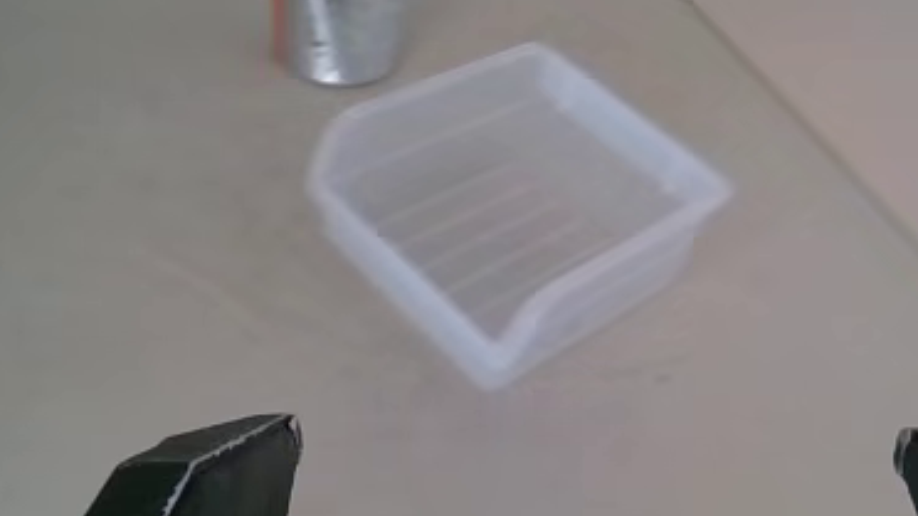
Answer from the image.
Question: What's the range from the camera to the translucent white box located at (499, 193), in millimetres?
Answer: 380

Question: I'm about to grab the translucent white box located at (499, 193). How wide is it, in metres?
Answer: 0.109

